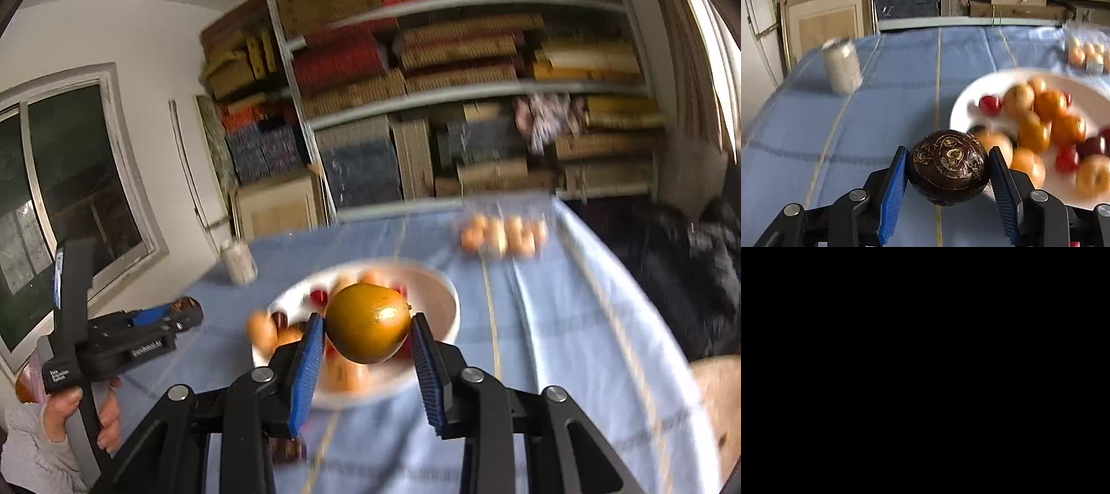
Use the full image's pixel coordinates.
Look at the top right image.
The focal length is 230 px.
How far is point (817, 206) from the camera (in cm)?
21.2
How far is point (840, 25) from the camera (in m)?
1.166
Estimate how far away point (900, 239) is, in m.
0.190
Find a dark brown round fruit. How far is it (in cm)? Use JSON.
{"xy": [948, 171], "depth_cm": 10.2}
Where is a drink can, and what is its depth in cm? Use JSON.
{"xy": [841, 71], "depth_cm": 36.1}
